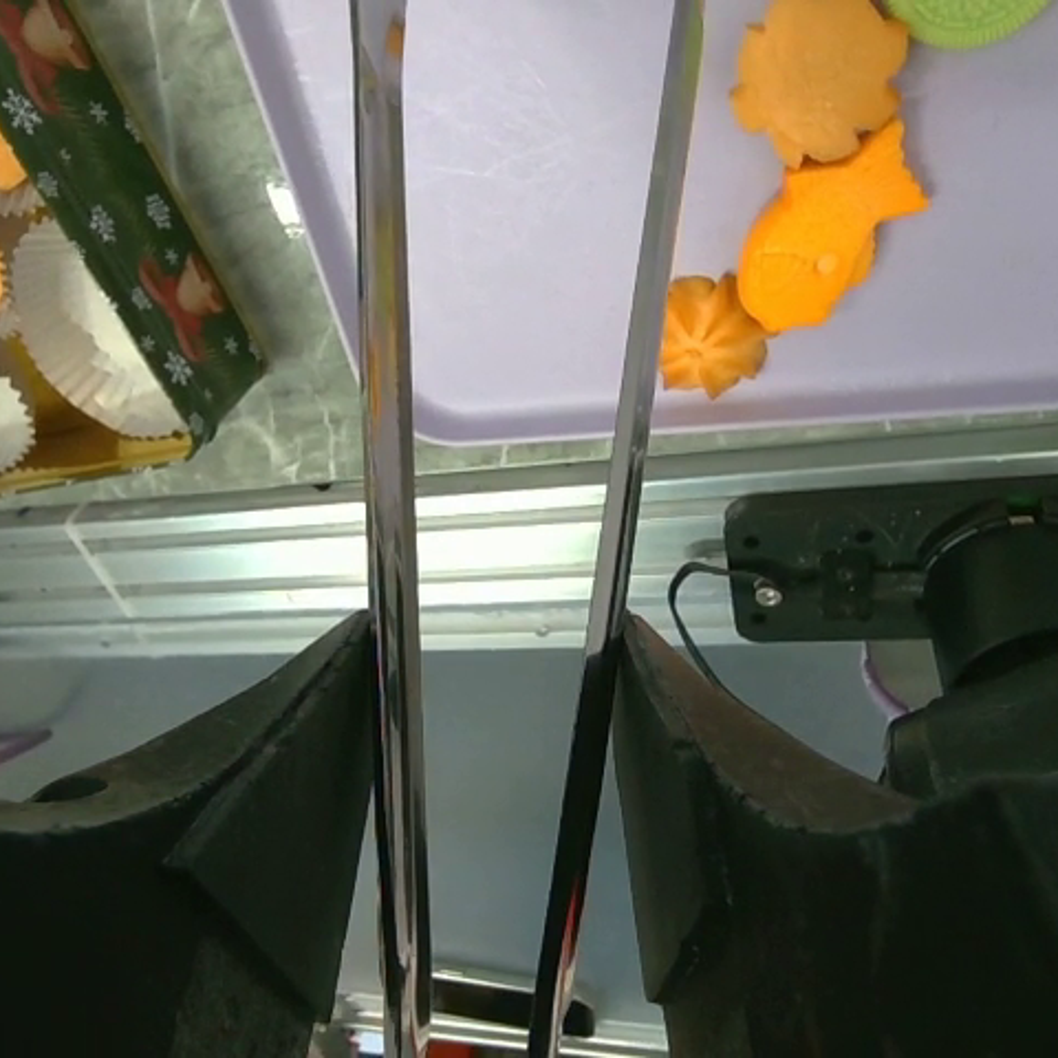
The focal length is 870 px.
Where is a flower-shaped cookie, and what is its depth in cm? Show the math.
Position in the image: (821, 65)
Opposite edges: (737, 83), (889, 83)
Size in the image = 889 - 737 = 152 px
True size ≈ 3.7 cm
Depth = focal length × true size / size in the image = 870 × 3.7 / 152 = 21.2 cm
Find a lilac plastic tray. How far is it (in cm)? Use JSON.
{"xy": [1050, 285], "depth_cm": 25.5}
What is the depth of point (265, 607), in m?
0.420
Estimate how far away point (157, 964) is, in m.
0.062
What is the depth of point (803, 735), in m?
0.401
